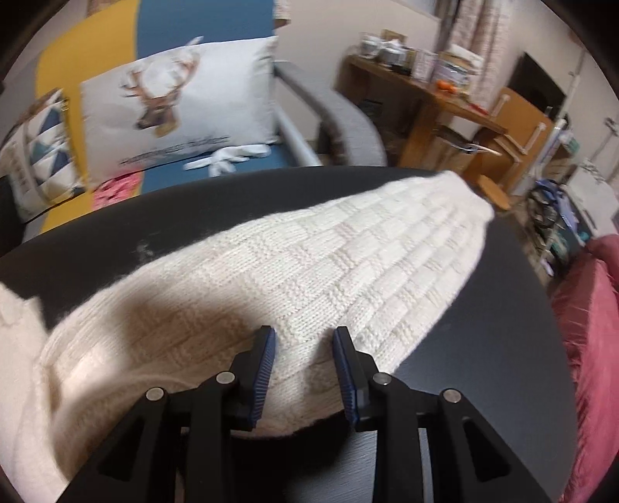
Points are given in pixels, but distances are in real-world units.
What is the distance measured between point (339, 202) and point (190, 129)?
468 mm

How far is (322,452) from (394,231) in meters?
0.15

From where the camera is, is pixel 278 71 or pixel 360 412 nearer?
pixel 360 412

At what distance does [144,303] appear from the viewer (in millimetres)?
103

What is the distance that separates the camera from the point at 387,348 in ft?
0.38

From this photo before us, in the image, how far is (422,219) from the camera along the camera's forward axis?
17.7 cm

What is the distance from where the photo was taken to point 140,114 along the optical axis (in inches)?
13.49

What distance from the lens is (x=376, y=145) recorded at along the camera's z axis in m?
0.30

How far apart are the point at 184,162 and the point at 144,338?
0.52 metres

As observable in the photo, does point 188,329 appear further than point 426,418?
Yes

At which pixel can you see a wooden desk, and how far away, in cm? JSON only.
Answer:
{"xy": [445, 100], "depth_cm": 45.0}

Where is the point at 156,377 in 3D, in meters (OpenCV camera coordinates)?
(-0.069, 0.050, 0.086)

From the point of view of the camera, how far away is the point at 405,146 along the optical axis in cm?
66.1

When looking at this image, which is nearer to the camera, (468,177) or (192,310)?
(192,310)

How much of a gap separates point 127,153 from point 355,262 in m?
0.58

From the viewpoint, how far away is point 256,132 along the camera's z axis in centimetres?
50.2

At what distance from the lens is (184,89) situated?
1.164 feet

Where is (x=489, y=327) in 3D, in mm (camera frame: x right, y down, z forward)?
(136, 42, 133)
